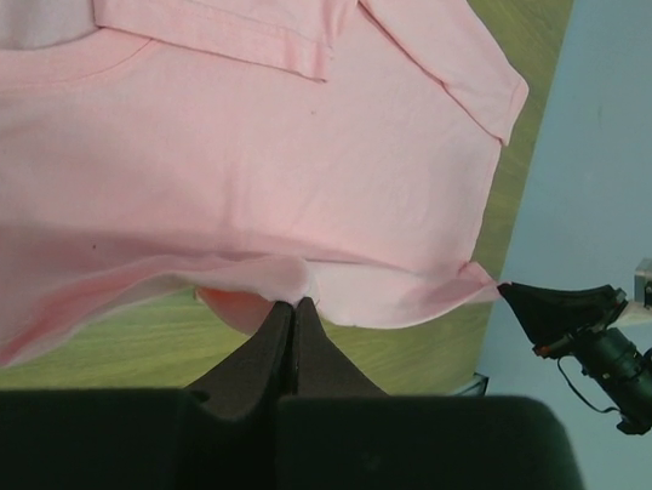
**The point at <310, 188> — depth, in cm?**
36.1cm.

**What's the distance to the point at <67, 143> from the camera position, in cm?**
21.6cm.

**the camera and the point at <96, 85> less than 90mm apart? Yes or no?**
No.

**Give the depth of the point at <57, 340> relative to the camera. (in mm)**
226mm.

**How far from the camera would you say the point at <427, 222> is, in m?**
0.538m.

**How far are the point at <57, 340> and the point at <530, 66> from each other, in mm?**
691mm.

